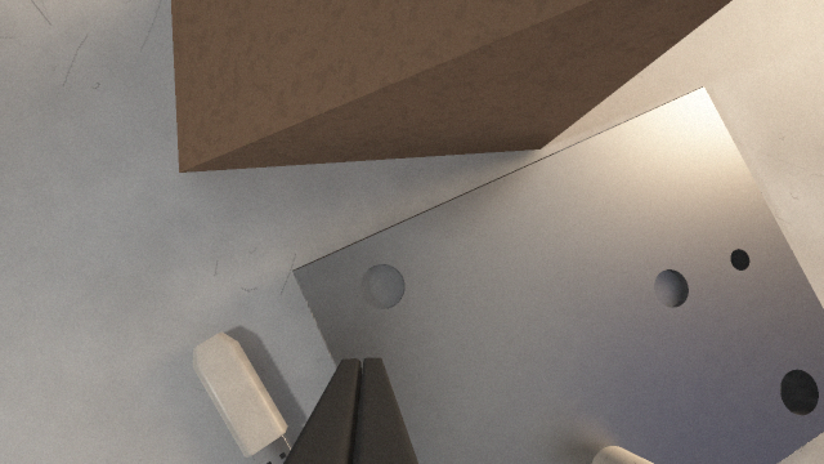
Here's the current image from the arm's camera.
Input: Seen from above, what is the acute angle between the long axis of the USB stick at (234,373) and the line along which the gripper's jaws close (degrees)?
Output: 60 deg
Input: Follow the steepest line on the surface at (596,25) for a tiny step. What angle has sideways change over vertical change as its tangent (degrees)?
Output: 0 deg
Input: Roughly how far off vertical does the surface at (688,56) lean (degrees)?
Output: 90 deg
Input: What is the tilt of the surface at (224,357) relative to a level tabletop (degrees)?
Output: 1 deg
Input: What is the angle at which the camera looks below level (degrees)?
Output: 78 deg
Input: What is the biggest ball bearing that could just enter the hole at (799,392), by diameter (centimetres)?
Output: 2 cm
